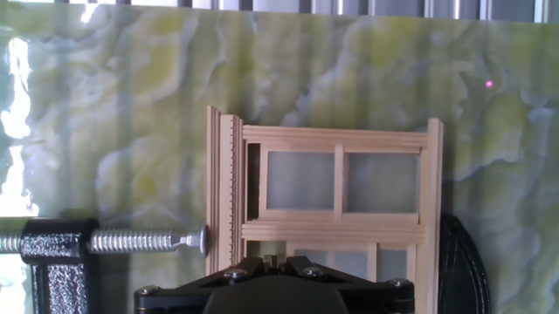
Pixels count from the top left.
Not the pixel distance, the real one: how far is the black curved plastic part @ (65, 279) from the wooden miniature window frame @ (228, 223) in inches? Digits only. 4.1
